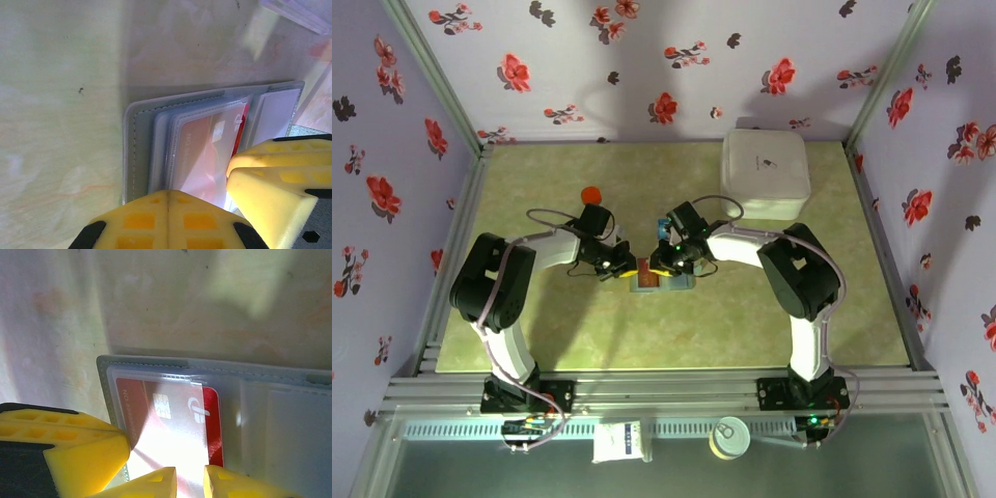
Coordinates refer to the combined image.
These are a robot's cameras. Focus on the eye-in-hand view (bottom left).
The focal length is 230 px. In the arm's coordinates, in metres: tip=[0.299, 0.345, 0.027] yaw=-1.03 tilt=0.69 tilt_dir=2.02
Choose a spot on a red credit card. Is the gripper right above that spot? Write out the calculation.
Red credit card: pixel (145, 405)
Where the gripper would land: (200, 468)
Error right in the image ≈ -0.028 m
Error up in the image ≈ 0.023 m
Image right, in the arm's axes = (cos(yaw), sin(yaw)) = (cos(-1.03), sin(-1.03)) = (0.515, -0.857)
Image up, in the arm's axes = (-sin(yaw), cos(yaw)) = (0.857, 0.515)
Move = error right * image right + error up * image up = -0.028 * (0.515, -0.857) + 0.023 * (0.857, 0.515) = (0.005, 0.036) m
Target = tip + move = (0.299, 0.345) + (0.005, 0.036) = (0.304, 0.381) m
Length of the move = sqrt(0.005^2 + 0.036^2) = 0.036 m
Lined up (within 0.02 m)? 0.036 >= 0.02, so no
